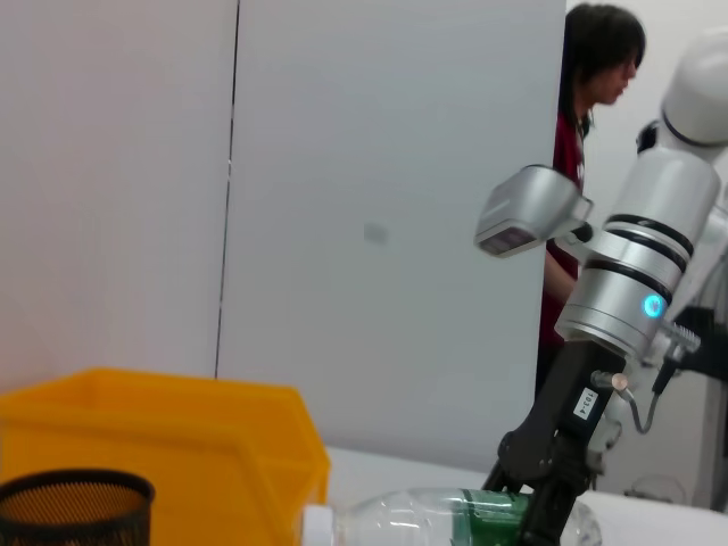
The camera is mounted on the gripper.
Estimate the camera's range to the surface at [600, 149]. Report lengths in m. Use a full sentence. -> The distance between the camera and the surface at [600, 149] comes out to 2.408 m.
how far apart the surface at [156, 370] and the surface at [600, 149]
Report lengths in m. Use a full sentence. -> Measured in 3D, the distance from the surface at [156, 370] to the surface at [600, 149] is 2.028 m.
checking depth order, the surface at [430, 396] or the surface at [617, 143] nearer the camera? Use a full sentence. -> Looking at the surface at [430, 396] and the surface at [617, 143], the camera sits closer to the surface at [430, 396].
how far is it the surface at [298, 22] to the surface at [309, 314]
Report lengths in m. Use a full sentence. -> Going straight from the surface at [298, 22] to the surface at [309, 314] covers 0.362 m.
